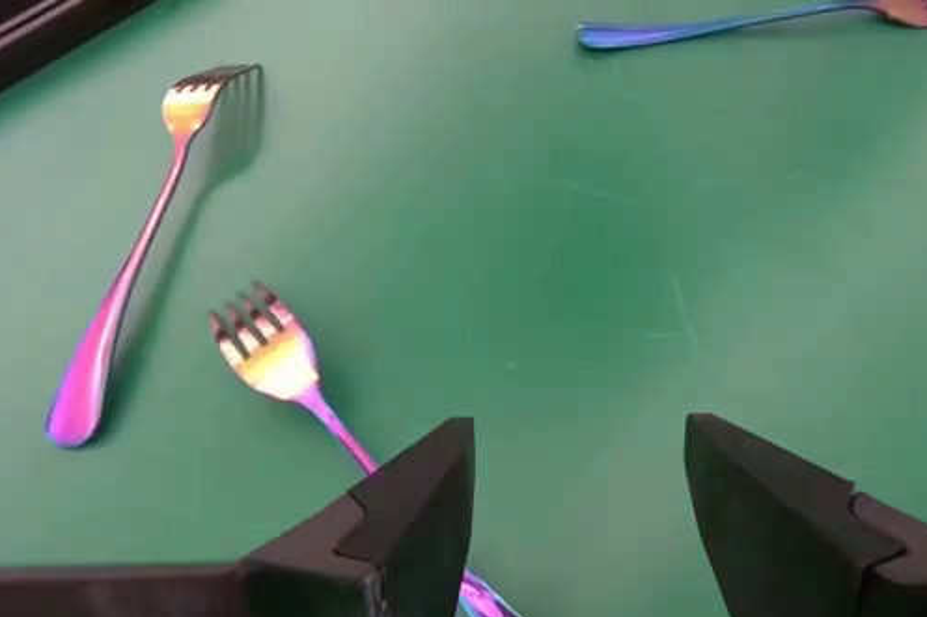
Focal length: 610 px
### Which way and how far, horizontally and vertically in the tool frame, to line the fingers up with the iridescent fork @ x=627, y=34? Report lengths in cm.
Shift 3.8 centimetres to the right and 9.6 centimetres up.

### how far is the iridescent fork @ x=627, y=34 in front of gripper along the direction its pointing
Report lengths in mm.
It's 220 millimetres.

